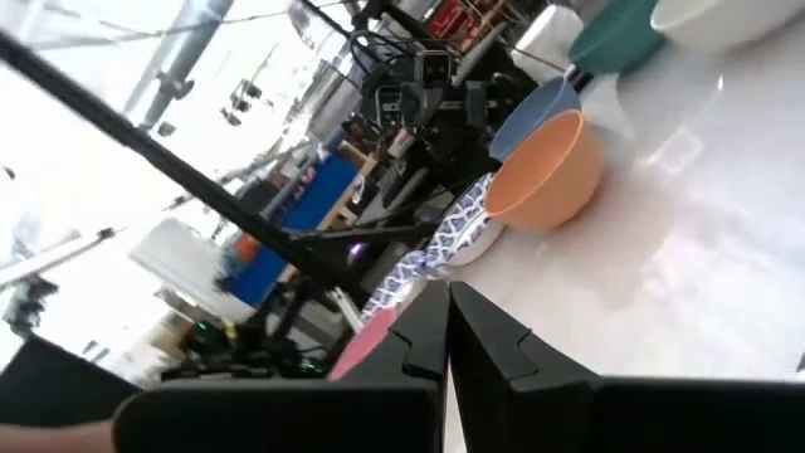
Before grasping the white bowl at (711, 25), does the gripper need to go left? (Y/N)
Answer: N
what depth is the white bowl at (711, 25) at
Answer: about 14.8 inches
